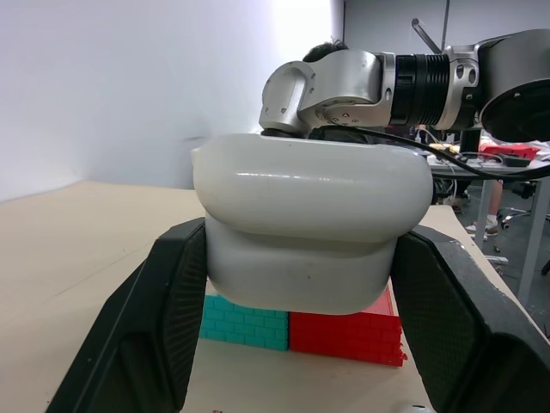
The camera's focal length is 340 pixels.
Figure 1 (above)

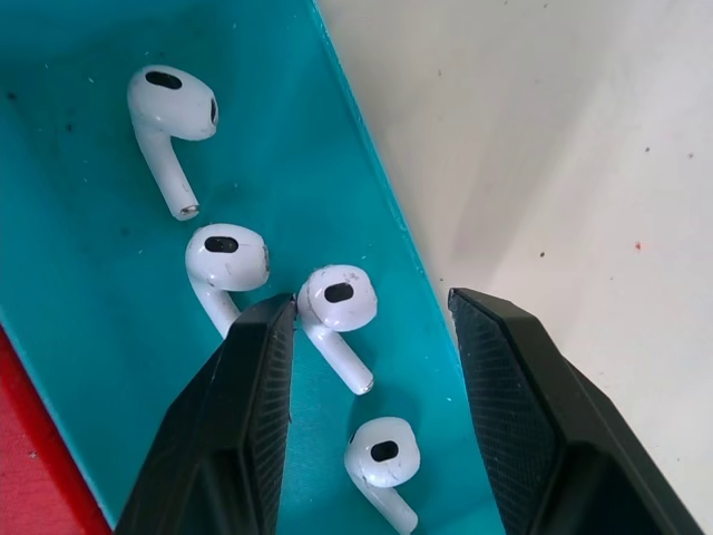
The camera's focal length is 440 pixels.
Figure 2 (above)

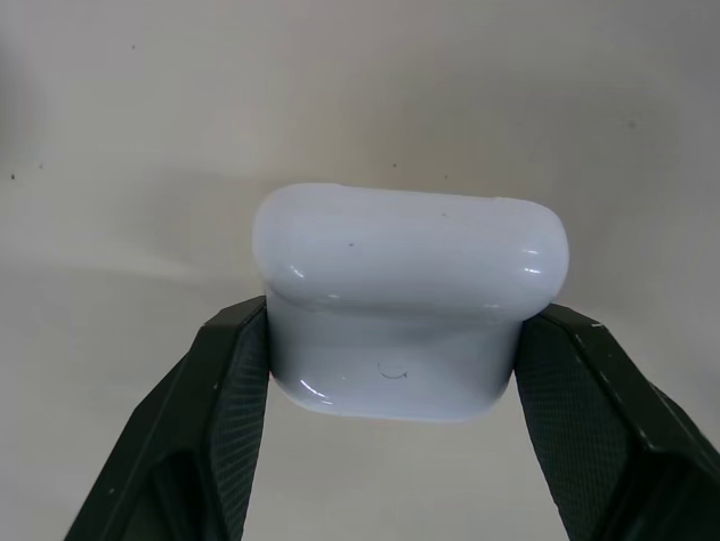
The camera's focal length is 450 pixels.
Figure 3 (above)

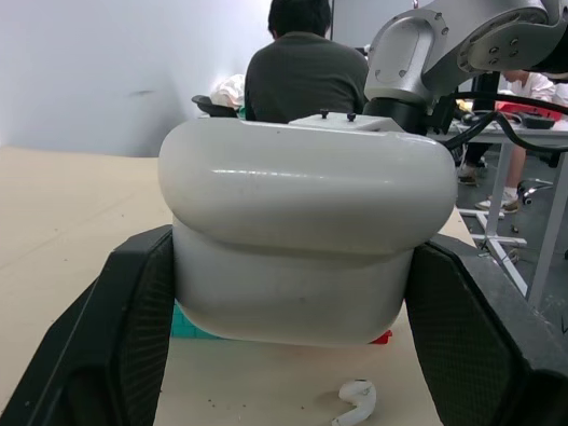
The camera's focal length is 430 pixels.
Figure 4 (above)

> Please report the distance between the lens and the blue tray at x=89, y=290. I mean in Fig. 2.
approx. 4 in
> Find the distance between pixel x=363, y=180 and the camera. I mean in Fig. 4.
approx. 3 in
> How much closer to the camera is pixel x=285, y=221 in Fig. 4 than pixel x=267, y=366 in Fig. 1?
6 in
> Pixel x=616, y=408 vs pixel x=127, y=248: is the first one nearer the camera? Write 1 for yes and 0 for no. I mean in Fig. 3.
1
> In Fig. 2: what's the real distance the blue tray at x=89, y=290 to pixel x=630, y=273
approx. 6 in
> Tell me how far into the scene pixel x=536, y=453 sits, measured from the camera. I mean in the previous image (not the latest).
approx. 3 in
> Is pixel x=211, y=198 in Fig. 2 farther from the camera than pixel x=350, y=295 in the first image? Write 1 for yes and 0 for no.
1
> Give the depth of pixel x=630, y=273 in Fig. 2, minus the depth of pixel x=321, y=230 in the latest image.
2 in
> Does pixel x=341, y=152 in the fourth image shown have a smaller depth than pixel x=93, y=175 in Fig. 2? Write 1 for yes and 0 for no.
1
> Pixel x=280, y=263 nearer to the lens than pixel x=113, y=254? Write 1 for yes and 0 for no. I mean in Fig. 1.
1
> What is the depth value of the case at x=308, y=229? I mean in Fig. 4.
approx. 3 in
